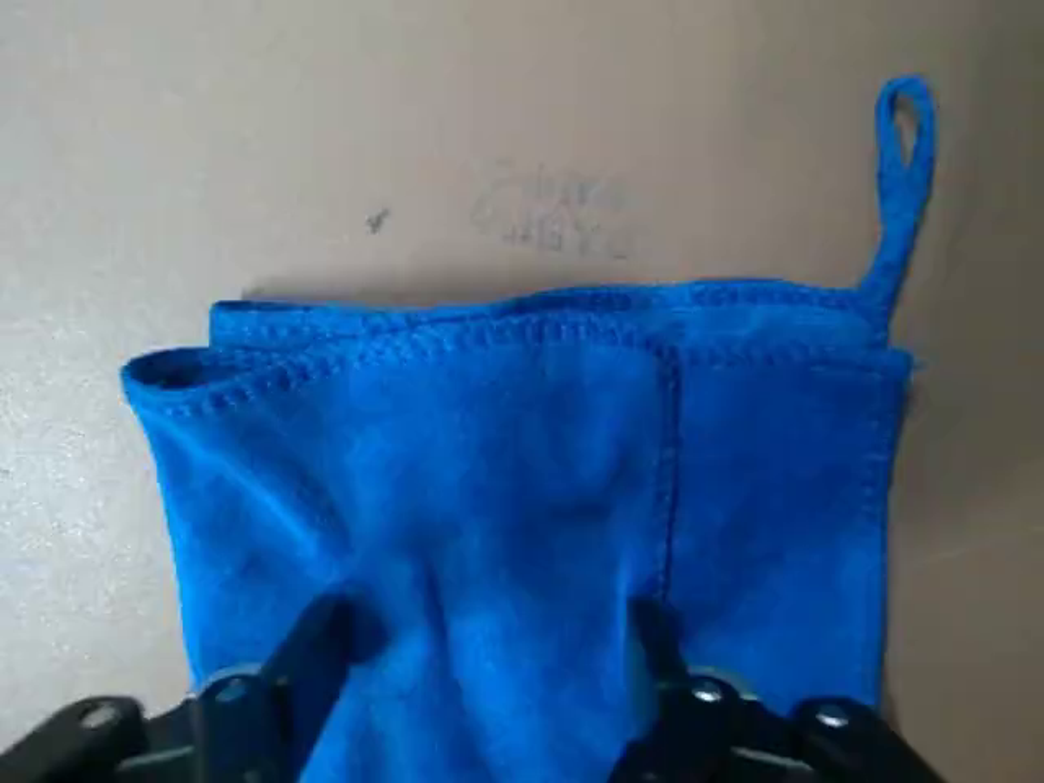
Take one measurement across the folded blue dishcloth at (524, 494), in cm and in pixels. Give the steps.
Physical span ≈ 17.4 cm
Edges: (178, 593), (907, 386)
Span in the image = √((907 − 178)² + (593 − 386)²) = 758 px
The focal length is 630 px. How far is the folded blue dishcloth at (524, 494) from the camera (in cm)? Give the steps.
Distance = focal length × physical span / span in the image = 630 × 17.4 / 758 = 14.5 cm
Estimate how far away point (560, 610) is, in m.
0.147
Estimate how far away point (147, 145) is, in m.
0.136
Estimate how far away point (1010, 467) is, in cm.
15.6
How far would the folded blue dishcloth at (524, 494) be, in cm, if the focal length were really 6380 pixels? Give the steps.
Distance = focal length × physical span / span in the image = 6380 × 17.4 / 758 = 146.5 cm
